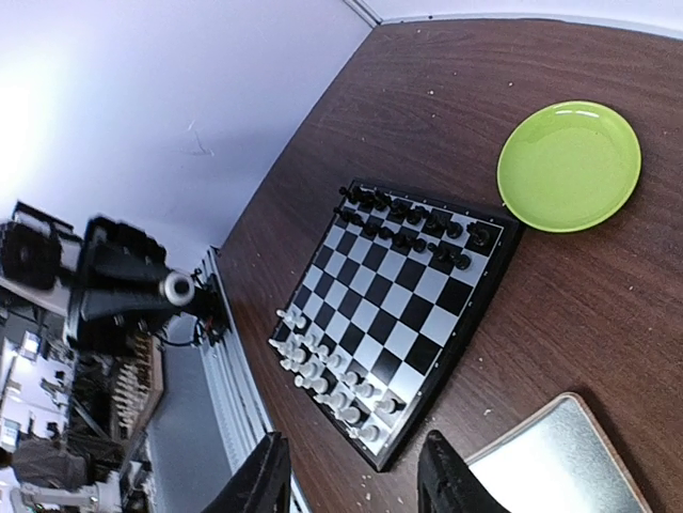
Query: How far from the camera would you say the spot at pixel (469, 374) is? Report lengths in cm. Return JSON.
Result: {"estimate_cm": 30.9}
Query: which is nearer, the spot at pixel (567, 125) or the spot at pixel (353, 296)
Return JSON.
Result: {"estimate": "spot at pixel (567, 125)"}
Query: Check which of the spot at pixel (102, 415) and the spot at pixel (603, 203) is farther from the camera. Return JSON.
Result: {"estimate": "spot at pixel (102, 415)"}
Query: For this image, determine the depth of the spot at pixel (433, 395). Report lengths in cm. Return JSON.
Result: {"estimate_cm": 31.6}
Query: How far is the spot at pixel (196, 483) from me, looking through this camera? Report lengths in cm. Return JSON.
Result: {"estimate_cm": 55.1}
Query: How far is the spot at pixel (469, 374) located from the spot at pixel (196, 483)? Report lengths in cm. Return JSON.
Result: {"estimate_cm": 56.6}
